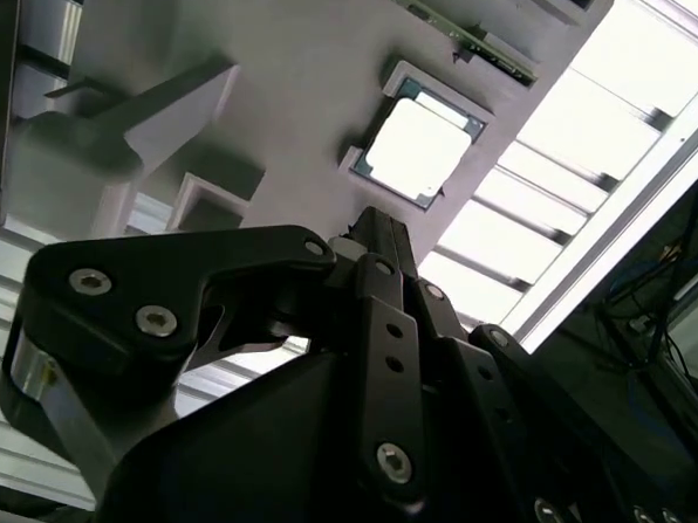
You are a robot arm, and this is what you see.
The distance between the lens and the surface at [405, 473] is 6.4 cm.
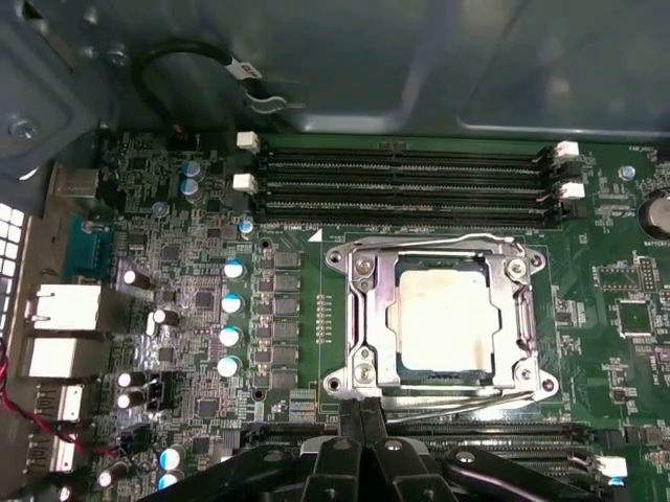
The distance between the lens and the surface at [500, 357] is 17.9 cm.
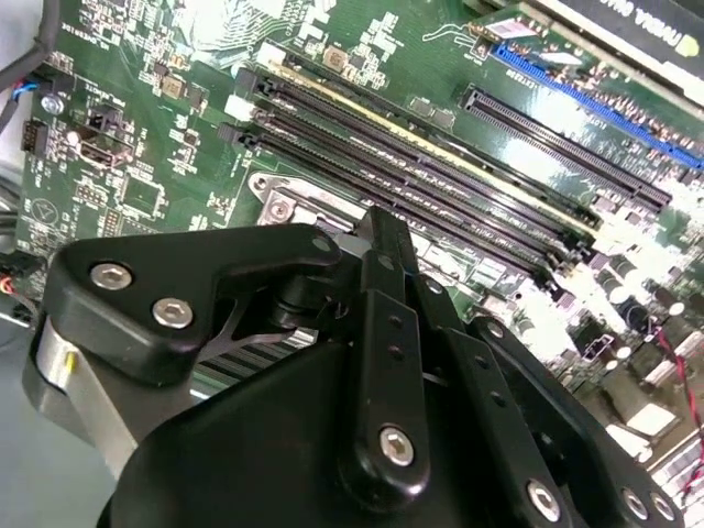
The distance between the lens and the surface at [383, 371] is 7.8 cm.
